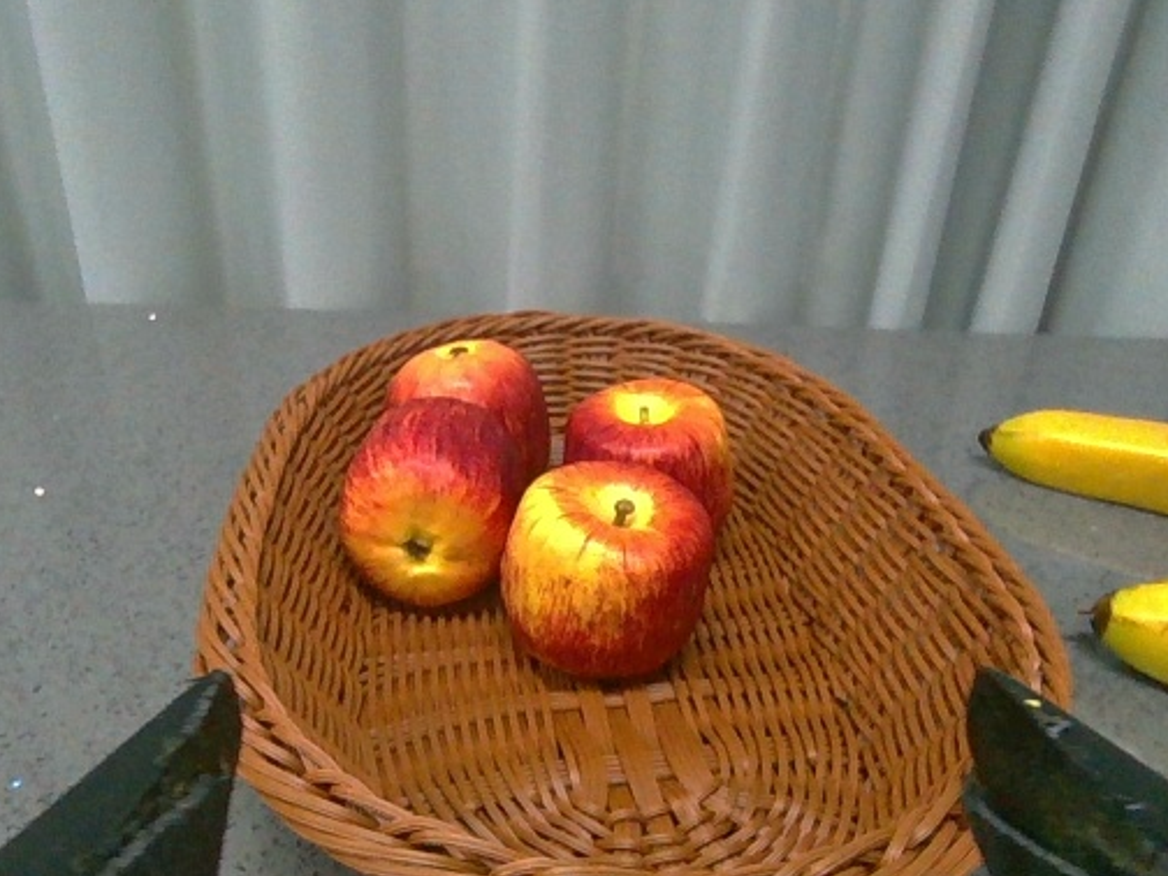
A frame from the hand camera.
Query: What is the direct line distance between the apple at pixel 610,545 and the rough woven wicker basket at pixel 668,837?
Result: Approximately 8.4 centimetres.
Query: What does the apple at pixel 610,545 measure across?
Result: Probably around 6.4 centimetres.
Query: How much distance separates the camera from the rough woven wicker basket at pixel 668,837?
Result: Roughly 25.4 centimetres.
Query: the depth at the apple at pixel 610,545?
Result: 27.9 centimetres, roughly.
